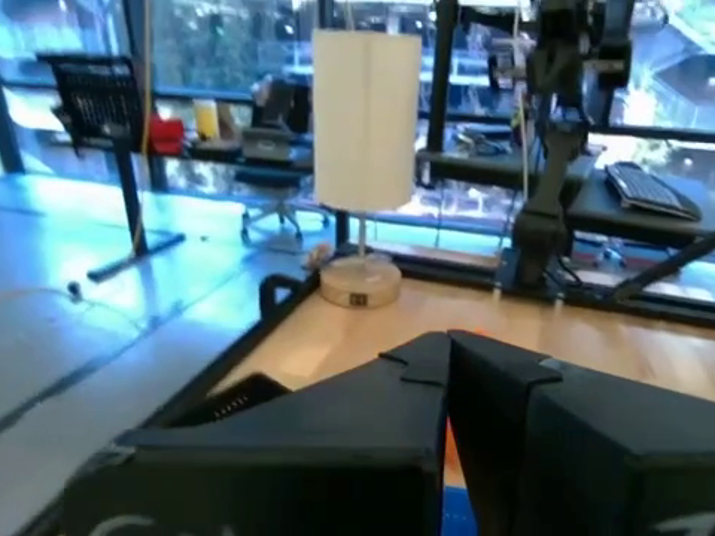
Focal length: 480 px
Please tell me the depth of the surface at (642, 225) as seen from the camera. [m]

~1.113 metres.

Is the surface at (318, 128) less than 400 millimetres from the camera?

No.

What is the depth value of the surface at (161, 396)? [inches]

~78.1 inches.

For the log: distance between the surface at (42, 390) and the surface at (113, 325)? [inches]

~20.0 inches.

